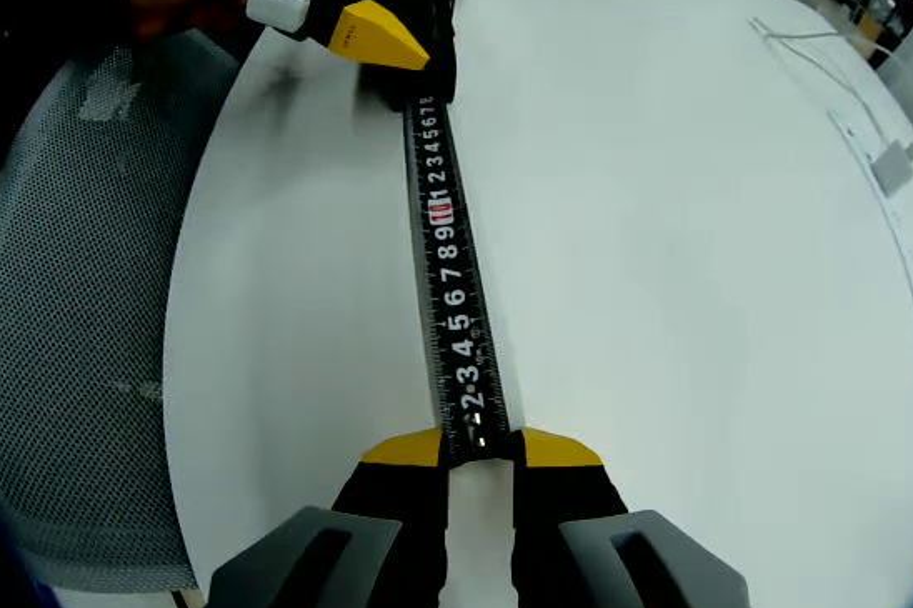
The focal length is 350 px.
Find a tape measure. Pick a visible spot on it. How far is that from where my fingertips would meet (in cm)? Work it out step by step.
Where the fingertips would meet: at (494, 414), depth ≈ 12.5 cm
Tape measure: at (462, 353), depth ≈ 11.7 cm
Forward = object depth - fingertip depth = 11.7 - 12.5 = -0.8 cm
Right of the fingertips ≈ -1.1 cm
Down from the fingertips ≈ -2.8 cm
Total distance = √(forward² + right² + down²) = √((-0.8)² + (-1.1)² + (-2.8)²) = 3.1 cm
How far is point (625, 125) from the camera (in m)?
0.18
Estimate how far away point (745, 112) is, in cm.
19.0
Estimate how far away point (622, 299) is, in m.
0.14
